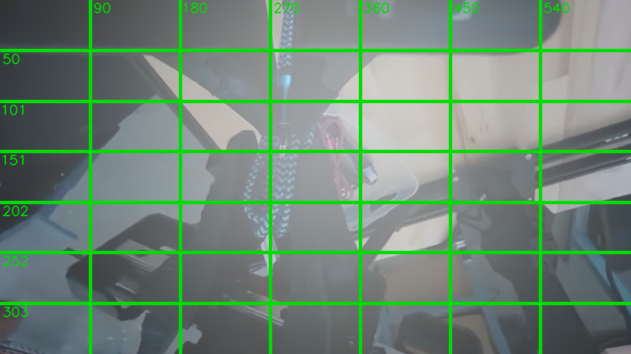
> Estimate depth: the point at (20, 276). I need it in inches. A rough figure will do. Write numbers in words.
ninety-eight inches
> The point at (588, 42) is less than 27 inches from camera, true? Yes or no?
yes
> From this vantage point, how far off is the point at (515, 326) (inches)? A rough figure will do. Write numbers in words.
one hundred four inches
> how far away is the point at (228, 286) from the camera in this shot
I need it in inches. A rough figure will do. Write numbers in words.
six inches
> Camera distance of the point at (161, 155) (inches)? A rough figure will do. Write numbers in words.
sixty-three inches
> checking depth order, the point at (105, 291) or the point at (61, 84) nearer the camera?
the point at (105, 291)
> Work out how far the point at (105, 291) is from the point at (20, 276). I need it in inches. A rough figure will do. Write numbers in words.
one hundred twenty-seven inches
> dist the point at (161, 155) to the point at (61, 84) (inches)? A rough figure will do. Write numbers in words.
thirty-eight inches
